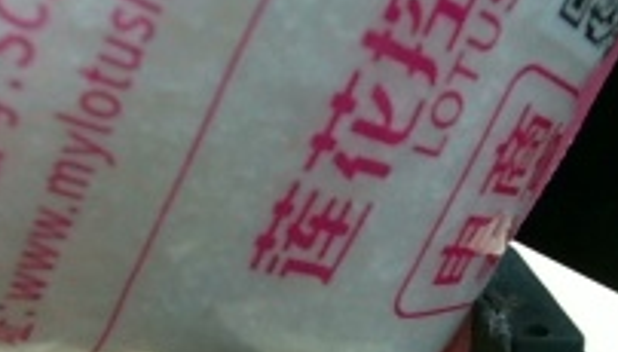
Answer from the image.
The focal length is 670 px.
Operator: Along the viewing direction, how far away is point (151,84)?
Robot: 0.049 m.
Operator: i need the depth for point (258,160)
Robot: 0.053 m.
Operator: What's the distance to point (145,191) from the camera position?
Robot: 0.052 m.
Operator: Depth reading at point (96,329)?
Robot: 0.058 m.
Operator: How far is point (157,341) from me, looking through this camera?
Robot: 0.061 m.
